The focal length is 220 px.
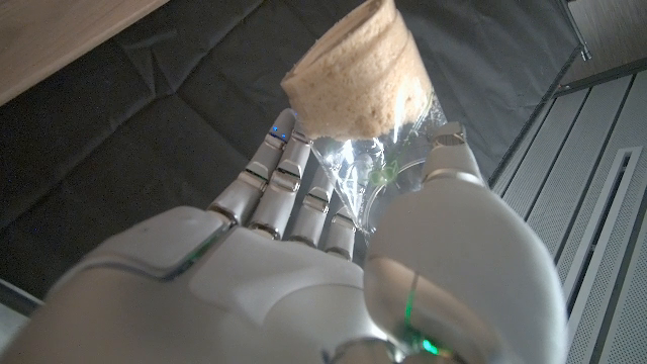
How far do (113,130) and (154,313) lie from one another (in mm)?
505

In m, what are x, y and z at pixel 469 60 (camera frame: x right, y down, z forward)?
(0.437, -0.369, 0.690)

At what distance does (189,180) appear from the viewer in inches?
17.30

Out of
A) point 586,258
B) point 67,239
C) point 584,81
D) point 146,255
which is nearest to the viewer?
point 146,255

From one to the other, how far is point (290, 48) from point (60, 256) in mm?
552

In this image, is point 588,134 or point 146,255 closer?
point 146,255

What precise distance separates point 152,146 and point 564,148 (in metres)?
2.147

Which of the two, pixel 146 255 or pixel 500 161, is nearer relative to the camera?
pixel 146 255

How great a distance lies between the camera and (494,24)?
0.723m

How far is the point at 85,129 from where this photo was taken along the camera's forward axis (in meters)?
0.385

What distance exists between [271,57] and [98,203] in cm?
41.2

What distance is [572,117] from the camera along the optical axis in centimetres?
155.9

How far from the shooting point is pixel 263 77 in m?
0.483

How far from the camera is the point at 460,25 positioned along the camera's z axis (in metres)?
0.676

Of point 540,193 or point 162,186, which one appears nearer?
point 162,186

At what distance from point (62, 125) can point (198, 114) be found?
0.204 metres

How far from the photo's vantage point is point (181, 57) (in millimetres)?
433

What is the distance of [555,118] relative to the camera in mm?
1613

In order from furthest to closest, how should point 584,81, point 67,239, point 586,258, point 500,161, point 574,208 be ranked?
1. point 584,81
2. point 574,208
3. point 586,258
4. point 500,161
5. point 67,239

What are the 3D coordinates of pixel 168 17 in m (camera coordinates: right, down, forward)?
(-0.300, -0.300, 0.423)

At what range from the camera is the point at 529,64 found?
2.558 ft

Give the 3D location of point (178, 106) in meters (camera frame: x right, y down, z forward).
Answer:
(-0.287, -0.148, 0.432)

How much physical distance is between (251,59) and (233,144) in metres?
0.172
